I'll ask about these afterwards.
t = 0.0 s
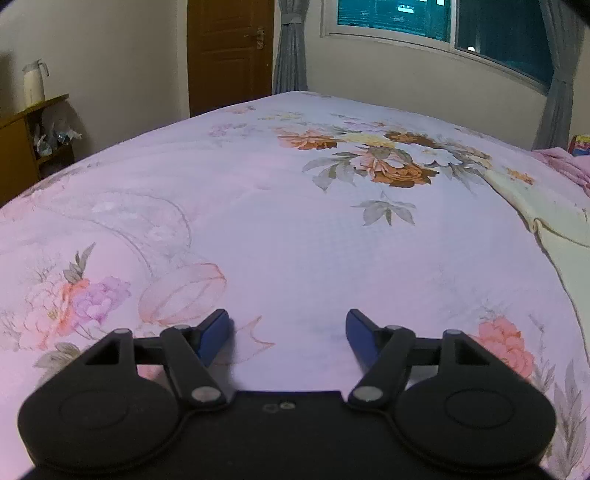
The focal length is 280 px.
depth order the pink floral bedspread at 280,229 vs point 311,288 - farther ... pink floral bedspread at 280,229
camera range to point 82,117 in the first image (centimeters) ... 131.4
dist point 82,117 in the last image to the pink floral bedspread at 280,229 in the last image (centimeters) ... 201.0
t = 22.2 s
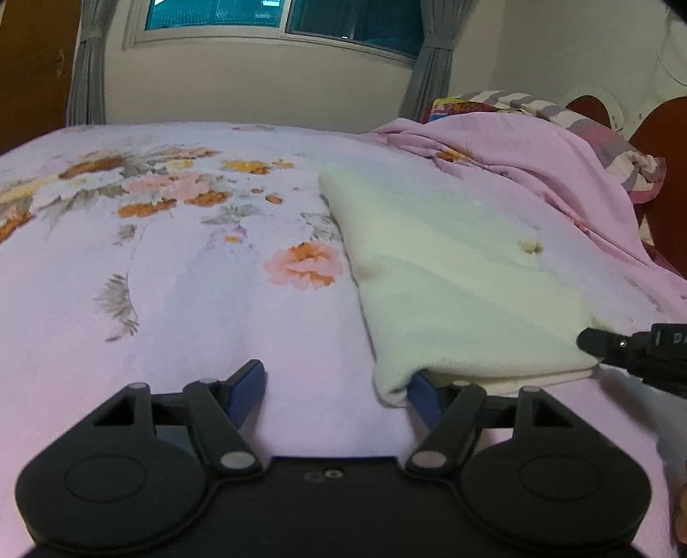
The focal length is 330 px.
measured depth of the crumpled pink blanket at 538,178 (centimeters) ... 54.6
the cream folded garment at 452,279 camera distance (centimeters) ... 20.5
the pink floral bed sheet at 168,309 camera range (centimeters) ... 15.2
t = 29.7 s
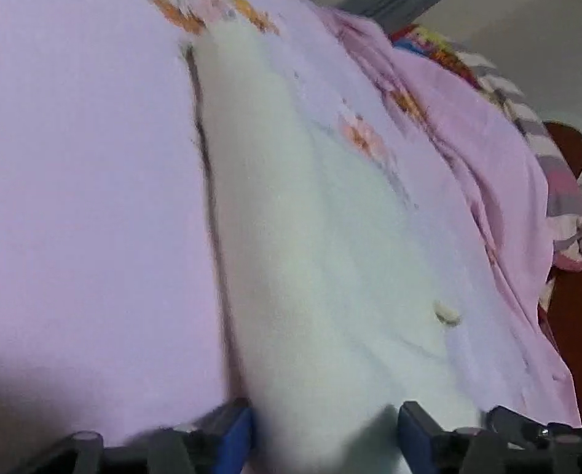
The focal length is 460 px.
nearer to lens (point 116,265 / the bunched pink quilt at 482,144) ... point 116,265
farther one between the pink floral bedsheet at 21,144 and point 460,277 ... point 460,277
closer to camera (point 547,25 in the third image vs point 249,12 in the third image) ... point 249,12 in the third image
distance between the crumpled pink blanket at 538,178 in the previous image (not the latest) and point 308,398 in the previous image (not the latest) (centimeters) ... 63.7
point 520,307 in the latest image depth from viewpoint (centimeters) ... 82.8
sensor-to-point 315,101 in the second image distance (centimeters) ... 145.8
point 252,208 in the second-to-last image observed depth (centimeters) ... 28.5
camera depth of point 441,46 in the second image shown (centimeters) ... 129.2
